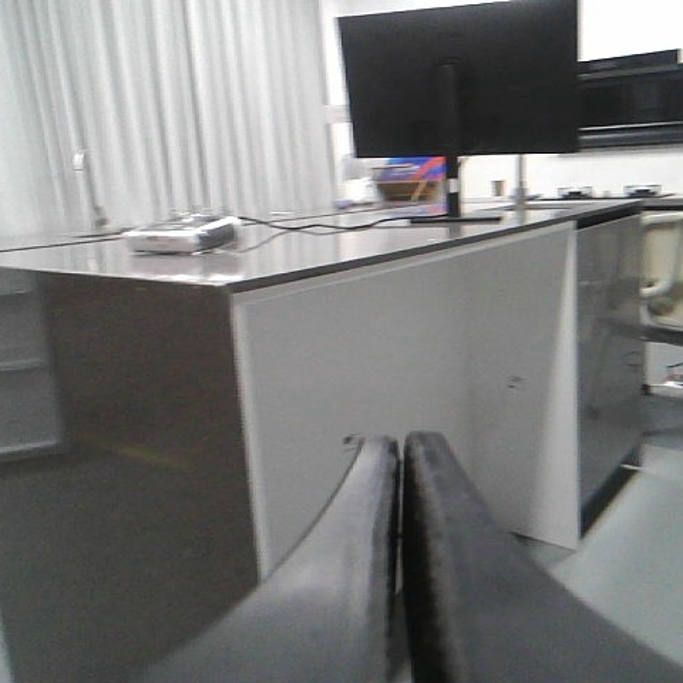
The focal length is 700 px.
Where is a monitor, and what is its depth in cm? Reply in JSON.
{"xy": [467, 78], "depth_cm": 169.4}
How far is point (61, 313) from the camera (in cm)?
105.0
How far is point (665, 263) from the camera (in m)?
2.617
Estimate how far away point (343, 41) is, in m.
1.739
